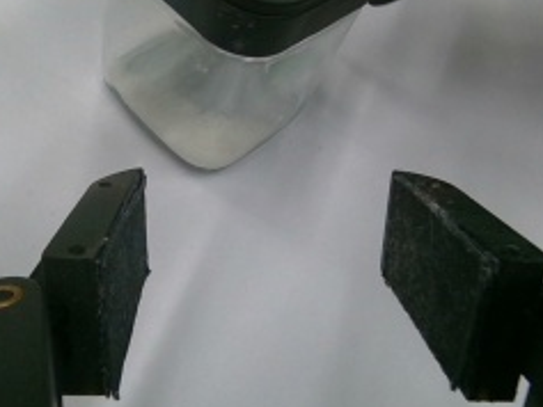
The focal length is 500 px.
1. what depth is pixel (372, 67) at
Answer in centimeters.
Approximately 25.3 cm
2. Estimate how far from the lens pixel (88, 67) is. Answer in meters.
Approximately 0.203 m
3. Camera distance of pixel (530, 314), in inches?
Approximately 3.0 in
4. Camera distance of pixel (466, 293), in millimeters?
Approximately 79 mm
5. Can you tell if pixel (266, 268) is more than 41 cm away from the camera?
No
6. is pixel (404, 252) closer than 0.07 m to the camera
No
